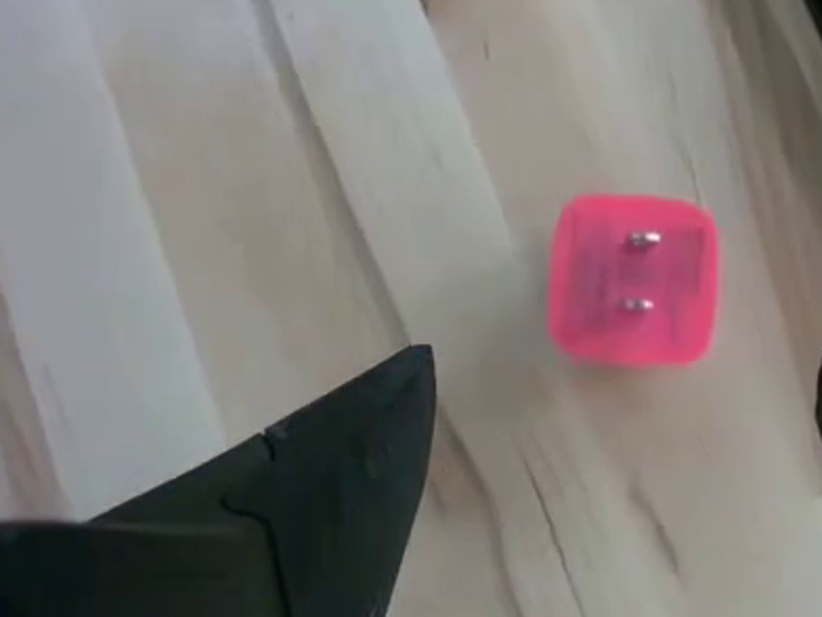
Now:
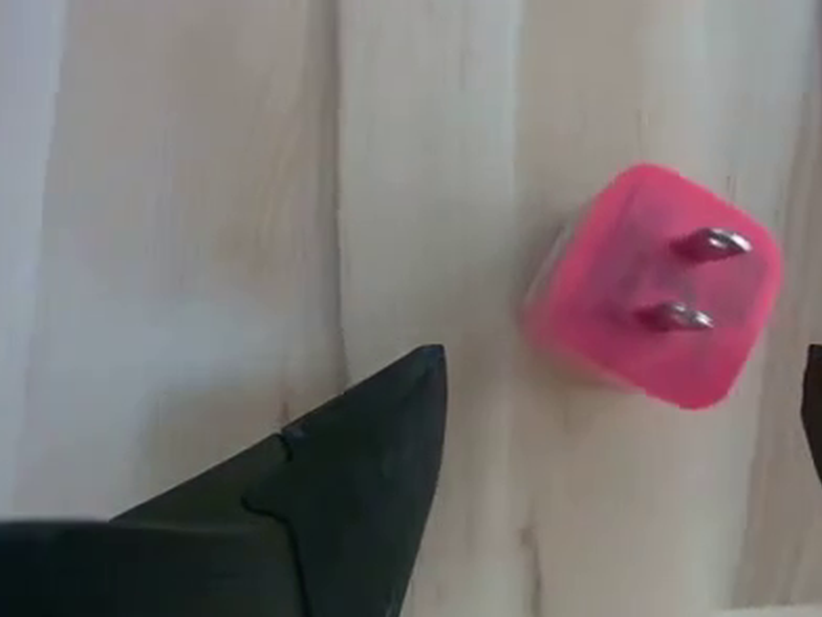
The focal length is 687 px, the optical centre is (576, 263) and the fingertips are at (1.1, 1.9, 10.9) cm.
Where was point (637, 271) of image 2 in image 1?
[604, 278]
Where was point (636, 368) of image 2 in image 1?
[630, 349]
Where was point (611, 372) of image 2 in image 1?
[618, 359]
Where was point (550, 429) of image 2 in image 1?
[618, 412]
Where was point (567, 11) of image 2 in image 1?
[496, 86]
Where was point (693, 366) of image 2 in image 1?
[673, 331]
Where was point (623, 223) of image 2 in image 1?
[577, 248]
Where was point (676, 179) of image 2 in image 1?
[605, 199]
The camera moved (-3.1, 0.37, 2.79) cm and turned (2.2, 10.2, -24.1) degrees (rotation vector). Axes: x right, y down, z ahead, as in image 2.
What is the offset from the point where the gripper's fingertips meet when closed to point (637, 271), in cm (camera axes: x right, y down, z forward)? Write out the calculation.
In image 1: (604, 278)
Lens distortion: small
Without the rotation = (604, 278) rotated by (-2.2, -10.2, 24.1) degrees = (470, 289)
Shift in x = 470 − 637 = -167 px
Pixels from centre = 470 − 576 = -106 px
Depth = (focal length × move right − pixels from centre × move ahead) ÷ shift = (687 × (-3.1) − (-106) × 2.79) ÷ (-167) = (-2129.7 − (-295.74)) ÷ (-167) = -1833.96 ÷ (-167) = 11.0 cm
Right of the camera = (x − centre x) × depth ÷ focal length = (637 − 576) × 11.0 ÷ 687 = 1.0 cm
Down from the camera = (y − centre y) × depth ÷ focal length = (271 − 263) × 11.0 ÷ 687 = 0.1 cm
Offset = (right, down, depth) − fingertips = (1.0, 0.1, 11.0) − (1.1, 1.9, 10.9) = (-0.1, -1.8, 0.1) cm
Would closing now pinch that exact spot? maybe
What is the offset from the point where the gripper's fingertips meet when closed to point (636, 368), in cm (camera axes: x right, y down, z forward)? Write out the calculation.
In image 1: (630, 349)
Lens distortion: small
Without the rotation = (630, 349) rotated by (-2.2, -10.2, 24.1) degrees = (465, 365)
Shift in x = 465 − 636 = -171 px
Pixels from centre = 465 − 576 = -111 px
Depth = (focal length × move right − pixels from centre × move ahead) ÷ shift = (687 × (-3.1) − (-111) × 2.79) ÷ (-171) = (-2129.7 − (-309.69)) ÷ (-171) = -1820.01 ÷ (-171) = 10.6 cm
Right of the camera = (x − centre x) × depth ÷ focal length = (636 − 576) × 10.6 ÷ 687 = 0.9 cm
Down from the camera = (y − centre y) × depth ÷ focal length = (368 − 263) × 10.6 ÷ 687 = 1.6 cm
Offset = (right, down, depth) − fingertips = (0.9, 1.6, 10.6) − (1.1, 1.9, 10.9) = (-0.2, -0.3, -0.3) cm
Would closing now pinch that exact spot? yes
